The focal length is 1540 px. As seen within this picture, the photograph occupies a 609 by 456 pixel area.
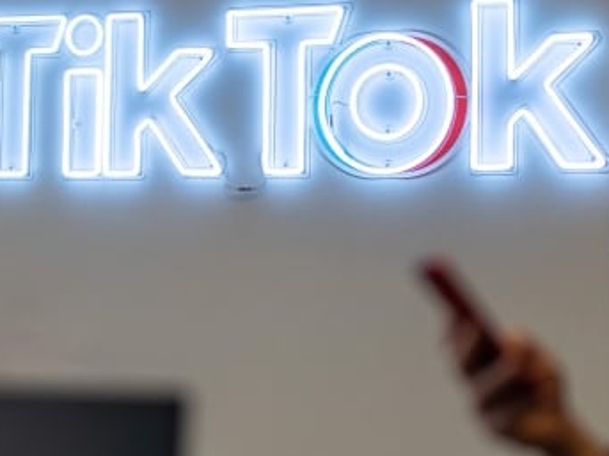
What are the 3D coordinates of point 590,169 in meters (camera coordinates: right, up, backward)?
(0.74, 0.15, -4.01)

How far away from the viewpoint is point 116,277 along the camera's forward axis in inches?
174

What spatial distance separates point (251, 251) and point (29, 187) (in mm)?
705

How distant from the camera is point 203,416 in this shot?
4.32 meters

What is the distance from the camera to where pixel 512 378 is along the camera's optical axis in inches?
55.3

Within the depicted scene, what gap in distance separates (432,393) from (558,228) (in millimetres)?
552

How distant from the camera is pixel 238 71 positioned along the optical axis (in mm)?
4316

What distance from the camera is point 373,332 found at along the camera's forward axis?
164 inches

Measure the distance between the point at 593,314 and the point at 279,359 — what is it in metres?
0.87

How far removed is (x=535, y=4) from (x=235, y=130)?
0.90 m

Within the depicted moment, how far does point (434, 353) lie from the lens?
162 inches

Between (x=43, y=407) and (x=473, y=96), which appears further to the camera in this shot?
(x=473, y=96)

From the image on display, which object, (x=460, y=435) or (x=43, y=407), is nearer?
(x=43, y=407)

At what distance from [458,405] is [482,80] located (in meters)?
0.87

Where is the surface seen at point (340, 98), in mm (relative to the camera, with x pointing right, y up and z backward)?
(96, 352, -4180)

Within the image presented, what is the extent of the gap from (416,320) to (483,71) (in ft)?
2.26

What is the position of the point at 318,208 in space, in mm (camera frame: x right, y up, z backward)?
(39, 54, -4230)

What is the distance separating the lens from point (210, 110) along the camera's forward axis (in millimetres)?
4333

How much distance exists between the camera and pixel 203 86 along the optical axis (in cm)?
434

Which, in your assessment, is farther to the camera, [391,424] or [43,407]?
[391,424]

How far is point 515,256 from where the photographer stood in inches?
161
